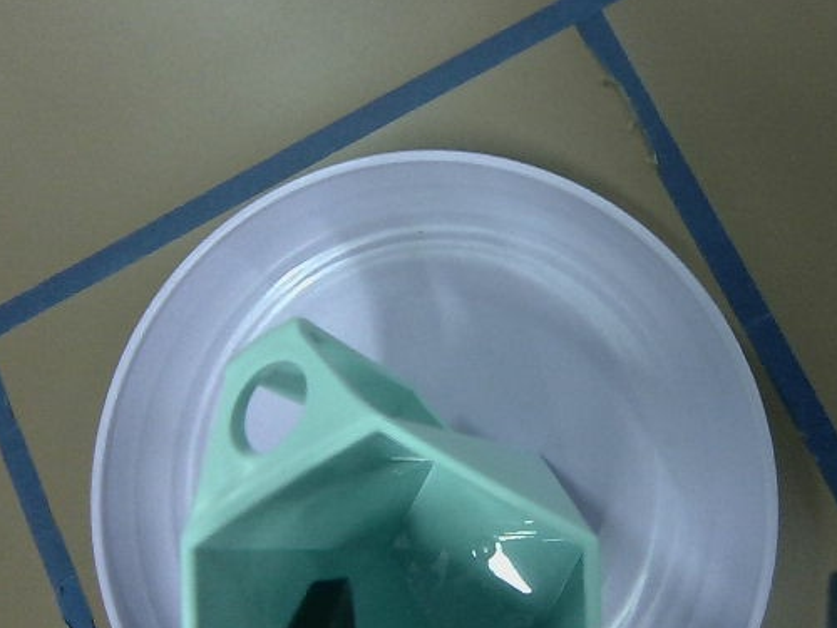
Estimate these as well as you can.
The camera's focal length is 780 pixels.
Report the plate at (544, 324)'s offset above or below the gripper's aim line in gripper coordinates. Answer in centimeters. up by 4.5
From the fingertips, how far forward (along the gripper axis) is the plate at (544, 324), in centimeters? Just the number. 8.3
